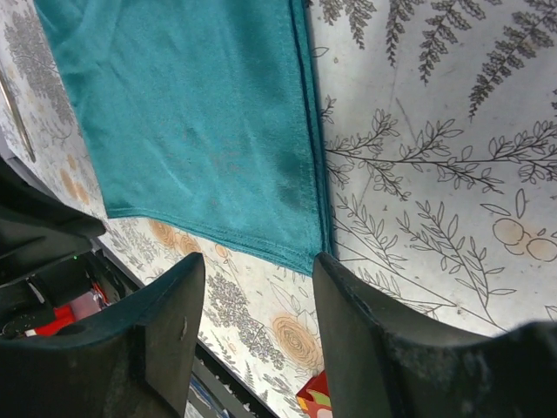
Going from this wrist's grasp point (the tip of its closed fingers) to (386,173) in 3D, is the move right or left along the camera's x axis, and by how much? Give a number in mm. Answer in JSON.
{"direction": "right", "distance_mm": 49}

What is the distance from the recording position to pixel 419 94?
4.95 inches

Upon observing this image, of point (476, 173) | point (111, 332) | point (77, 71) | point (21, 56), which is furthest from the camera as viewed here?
point (21, 56)

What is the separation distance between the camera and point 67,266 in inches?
19.42

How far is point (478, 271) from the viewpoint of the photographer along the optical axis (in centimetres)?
13.7

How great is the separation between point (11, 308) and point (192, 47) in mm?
416

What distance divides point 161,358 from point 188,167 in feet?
0.538

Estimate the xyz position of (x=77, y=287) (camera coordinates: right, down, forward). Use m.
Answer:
(-0.273, 0.107, 0.495)

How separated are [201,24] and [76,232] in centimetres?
21.7

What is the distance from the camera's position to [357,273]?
17.9cm

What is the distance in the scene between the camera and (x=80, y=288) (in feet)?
1.634

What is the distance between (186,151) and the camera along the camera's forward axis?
0.750 ft

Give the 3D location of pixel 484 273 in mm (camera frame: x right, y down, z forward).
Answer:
(73, 23, 136)

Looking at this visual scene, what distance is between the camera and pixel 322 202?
0.166 meters

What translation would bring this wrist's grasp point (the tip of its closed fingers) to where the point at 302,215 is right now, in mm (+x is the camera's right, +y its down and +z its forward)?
(19, -17, 26)

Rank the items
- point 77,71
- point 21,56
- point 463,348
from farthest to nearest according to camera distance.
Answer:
point 21,56, point 77,71, point 463,348

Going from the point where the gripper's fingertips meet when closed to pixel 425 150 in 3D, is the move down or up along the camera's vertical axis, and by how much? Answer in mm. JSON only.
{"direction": "up", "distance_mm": 40}

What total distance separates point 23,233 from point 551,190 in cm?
32.9

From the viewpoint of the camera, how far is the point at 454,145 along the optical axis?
12.5 cm

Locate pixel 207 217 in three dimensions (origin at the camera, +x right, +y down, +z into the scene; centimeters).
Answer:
(-4.6, 0.5, 24.2)

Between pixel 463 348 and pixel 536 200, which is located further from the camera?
pixel 536 200

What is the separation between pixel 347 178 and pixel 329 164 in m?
0.010

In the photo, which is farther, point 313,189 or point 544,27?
point 313,189

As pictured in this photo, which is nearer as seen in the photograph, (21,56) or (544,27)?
(544,27)

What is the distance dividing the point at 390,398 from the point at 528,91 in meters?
0.092

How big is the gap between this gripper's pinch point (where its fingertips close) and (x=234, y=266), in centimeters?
10.9

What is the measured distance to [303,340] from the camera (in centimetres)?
23.4
